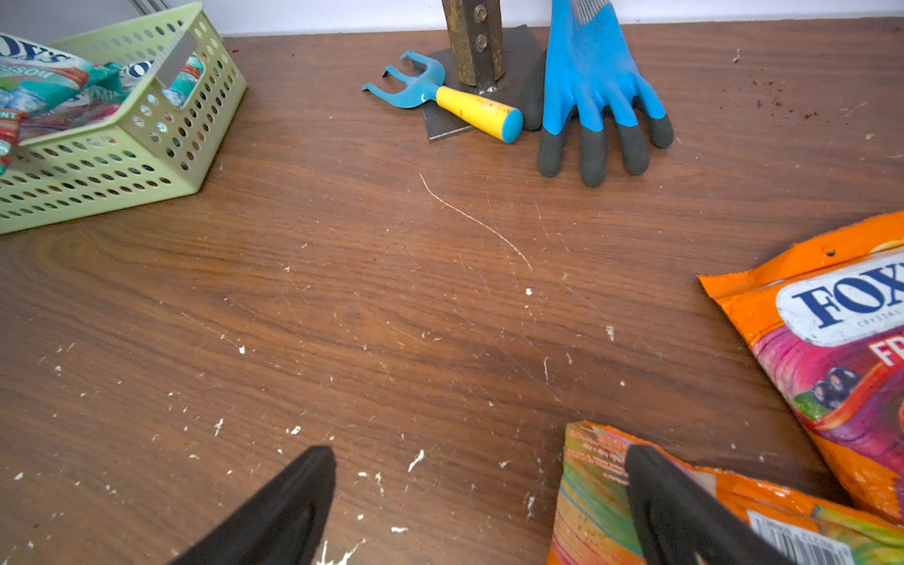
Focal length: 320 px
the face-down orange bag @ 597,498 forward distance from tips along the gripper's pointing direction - 3.1 centimetres
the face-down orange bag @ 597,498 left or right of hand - right
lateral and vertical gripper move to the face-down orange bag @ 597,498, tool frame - right: 6.2 centimetres; down: 6.5 centimetres
